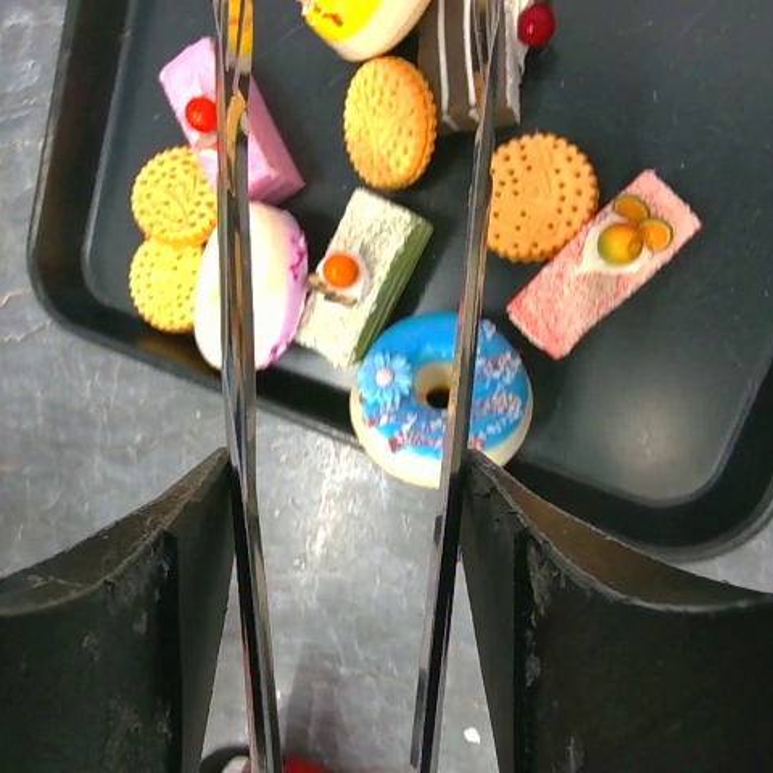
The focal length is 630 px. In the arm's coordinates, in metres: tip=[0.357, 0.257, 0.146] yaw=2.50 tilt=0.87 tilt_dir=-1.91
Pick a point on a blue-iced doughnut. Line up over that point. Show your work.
Blue-iced doughnut: at (409, 363)
Going straight down, the gripper lands at: (423, 422)
Gap right in the image ≈ -0.007 m
Gap up in the image ≈ 0.021 m
Image right, in the arm's axes = (cos(yaw), sin(yaw)) = (cos(2.50), sin(2.50)) = (-0.801, 0.598)
Image up, in the arm's axes = (-sin(yaw), cos(yaw)) = (-0.598, -0.801)
Move = gap right × image right + gap up × image up = -0.007 × (-0.801, 0.598) + 0.021 × (-0.598, -0.801) = (-0.007, -0.021) m
Goal = tip + move = (0.357, 0.257) + (-0.007, -0.021) = (0.350, 0.236) m
Length of the move = √((-0.007)² + (-0.021)²) = 0.022 m
Already lined up (within 0.02 m)? 0.022 ≥ 0.02, so no
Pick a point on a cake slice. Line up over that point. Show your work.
Cake slice: at (187, 76)
Going straight down, the gripper lands at: (423, 422)
Gap right in the image ≈ -0.101 m
Gap up in the image ≈ 0.140 m
Image right, in the arm's axes = (cos(yaw), sin(yaw)) = (cos(2.50), sin(2.50)) = (-0.801, 0.598)
Image up, in the arm's axes = (-sin(yaw), cos(yaw)) = (-0.598, -0.801)
Move = gap right × image right + gap up × image up = -0.101 × (-0.801, 0.598) + 0.140 × (-0.598, -0.801) = (-0.003, -0.173) m
Goal = tip + move = (0.357, 0.257) + (-0.003, -0.173) = (0.354, 0.084) m
Length of the move = √((-0.003)² + (-0.173)²) = 0.173 m
Already lined up (within 0.02 m)? 0.173 ≥ 0.02, so no
